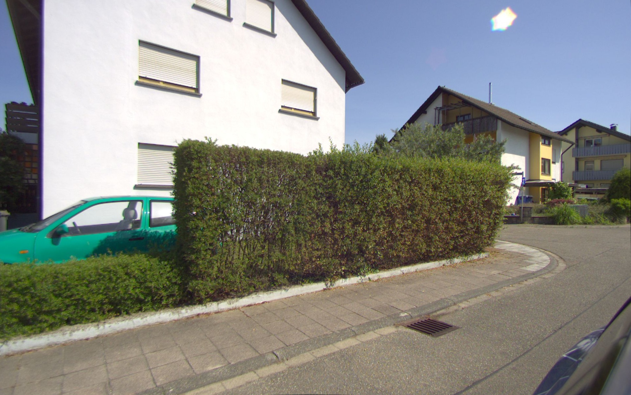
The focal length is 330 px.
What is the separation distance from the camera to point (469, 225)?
7324 mm

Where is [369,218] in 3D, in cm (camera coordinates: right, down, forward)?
(99, 41, 556)

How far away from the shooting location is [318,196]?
502cm

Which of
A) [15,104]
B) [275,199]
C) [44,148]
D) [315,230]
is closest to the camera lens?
[275,199]

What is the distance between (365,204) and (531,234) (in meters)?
11.5

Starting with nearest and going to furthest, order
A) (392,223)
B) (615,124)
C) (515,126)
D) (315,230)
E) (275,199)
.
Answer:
(275,199) → (315,230) → (392,223) → (515,126) → (615,124)

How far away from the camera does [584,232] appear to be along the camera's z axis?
1413 centimetres

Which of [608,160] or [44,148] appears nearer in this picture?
[44,148]

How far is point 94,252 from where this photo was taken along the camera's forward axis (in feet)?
14.8

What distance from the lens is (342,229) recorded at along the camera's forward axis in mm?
5267

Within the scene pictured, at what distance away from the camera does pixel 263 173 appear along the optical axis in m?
4.42

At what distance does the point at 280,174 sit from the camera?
186 inches

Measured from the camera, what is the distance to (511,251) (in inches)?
351

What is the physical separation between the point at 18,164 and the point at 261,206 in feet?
35.1

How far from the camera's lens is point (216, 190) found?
4089mm

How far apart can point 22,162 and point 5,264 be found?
9.61 metres

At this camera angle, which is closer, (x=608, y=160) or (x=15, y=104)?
(x=15, y=104)

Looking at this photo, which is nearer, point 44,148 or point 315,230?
point 315,230

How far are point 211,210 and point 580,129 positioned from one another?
51455mm

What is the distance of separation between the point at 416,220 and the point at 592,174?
148 feet

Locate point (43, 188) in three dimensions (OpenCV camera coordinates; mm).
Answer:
(-6495, -129, 7924)

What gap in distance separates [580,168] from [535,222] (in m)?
30.1

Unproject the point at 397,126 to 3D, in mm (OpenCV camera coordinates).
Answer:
(2618, -1967, 9905)
